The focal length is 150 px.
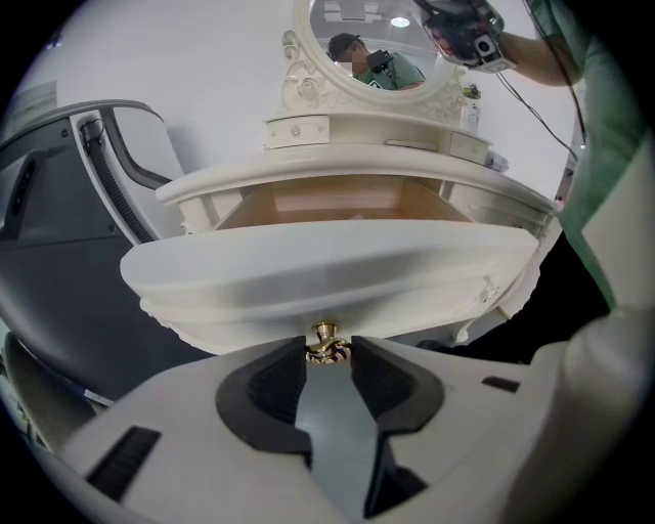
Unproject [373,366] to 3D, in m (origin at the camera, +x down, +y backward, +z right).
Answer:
(0.066, -0.083, 0.029)

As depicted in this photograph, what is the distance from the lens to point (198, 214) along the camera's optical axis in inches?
8.61

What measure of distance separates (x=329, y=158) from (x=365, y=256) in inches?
5.19

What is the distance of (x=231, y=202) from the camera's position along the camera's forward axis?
23.9cm

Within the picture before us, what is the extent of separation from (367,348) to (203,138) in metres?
0.824

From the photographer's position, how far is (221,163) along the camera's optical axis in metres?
0.496

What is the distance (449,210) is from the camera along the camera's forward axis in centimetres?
18.2

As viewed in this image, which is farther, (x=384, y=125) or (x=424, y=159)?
(x=384, y=125)

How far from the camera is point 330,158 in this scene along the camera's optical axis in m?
0.156

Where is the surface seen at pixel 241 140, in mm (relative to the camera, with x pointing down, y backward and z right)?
(-453, -447, -322)

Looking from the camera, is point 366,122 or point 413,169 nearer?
point 413,169

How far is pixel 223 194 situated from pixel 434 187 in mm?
372

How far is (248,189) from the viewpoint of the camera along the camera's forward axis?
24.3cm

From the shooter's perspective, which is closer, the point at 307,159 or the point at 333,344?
the point at 333,344

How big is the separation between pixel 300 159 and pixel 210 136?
626 millimetres

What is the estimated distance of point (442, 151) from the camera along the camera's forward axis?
38.5 cm

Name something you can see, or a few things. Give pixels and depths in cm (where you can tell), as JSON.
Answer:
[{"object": "oval mirror", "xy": [370, 41]}, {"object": "brass knob", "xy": [324, 335], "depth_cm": 10.8}]

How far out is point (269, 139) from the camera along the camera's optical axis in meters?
0.361
